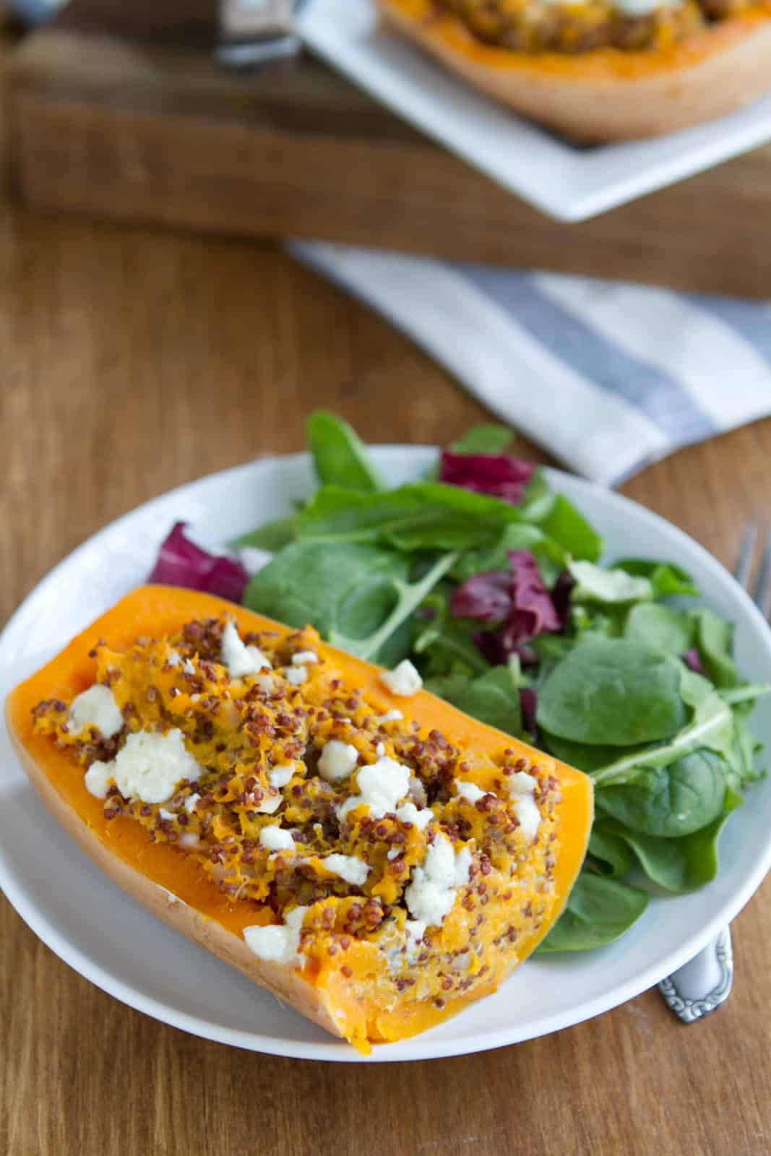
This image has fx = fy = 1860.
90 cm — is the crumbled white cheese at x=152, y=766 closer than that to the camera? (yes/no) Yes.
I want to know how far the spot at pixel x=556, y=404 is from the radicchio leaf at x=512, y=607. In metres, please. About 0.178 m.
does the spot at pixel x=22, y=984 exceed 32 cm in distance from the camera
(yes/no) Yes.
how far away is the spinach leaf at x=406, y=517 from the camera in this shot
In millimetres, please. About 650 mm.
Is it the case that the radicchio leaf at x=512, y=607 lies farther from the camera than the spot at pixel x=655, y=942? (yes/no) Yes.
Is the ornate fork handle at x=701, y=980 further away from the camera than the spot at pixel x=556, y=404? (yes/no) No.
